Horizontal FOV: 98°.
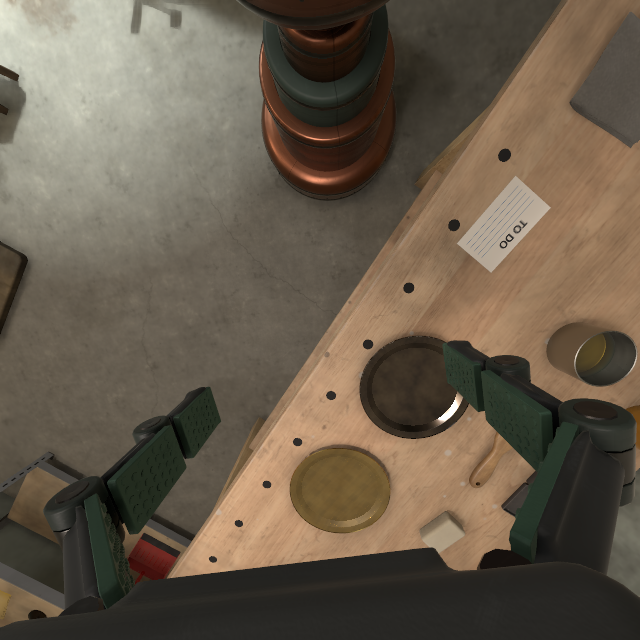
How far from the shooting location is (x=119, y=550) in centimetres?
8.2

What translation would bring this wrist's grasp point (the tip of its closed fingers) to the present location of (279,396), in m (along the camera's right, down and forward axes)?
(-0.221, 0.373, 1.328)

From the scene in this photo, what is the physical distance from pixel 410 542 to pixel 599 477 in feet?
2.24

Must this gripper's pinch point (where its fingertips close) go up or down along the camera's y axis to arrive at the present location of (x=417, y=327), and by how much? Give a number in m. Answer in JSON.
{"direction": "up", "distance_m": 0.025}

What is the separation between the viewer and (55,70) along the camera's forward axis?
1209 mm

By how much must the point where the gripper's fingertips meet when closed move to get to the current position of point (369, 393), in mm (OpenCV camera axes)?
(87, 96, 342)

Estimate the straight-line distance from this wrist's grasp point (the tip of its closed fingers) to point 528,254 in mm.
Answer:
463

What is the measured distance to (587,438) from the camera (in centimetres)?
7.3

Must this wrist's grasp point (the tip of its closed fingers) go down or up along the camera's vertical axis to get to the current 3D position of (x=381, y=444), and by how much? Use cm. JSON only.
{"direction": "down", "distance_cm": 20.3}

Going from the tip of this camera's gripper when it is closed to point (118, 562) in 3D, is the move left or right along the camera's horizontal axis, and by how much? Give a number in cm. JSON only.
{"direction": "left", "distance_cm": 5.7}

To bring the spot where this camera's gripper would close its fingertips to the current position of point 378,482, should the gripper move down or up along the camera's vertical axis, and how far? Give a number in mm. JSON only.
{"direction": "down", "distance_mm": 282}

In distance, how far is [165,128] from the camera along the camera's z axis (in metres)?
1.24

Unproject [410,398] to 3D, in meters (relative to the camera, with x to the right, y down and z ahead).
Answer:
(0.166, 0.144, 0.510)

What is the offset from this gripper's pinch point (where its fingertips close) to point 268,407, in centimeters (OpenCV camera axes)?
(-28.3, 43.7, 134.5)

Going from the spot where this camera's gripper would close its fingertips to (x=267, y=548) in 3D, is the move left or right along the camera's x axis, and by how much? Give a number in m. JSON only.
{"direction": "left", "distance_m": 0.118}

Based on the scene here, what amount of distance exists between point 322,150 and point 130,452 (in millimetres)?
941

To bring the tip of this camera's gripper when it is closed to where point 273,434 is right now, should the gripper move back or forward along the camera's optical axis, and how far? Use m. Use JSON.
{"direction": "forward", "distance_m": 0.379}

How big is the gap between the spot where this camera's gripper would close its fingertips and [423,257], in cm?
36.7

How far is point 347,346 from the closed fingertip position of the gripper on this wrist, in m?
0.34

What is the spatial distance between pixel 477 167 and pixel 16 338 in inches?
85.70
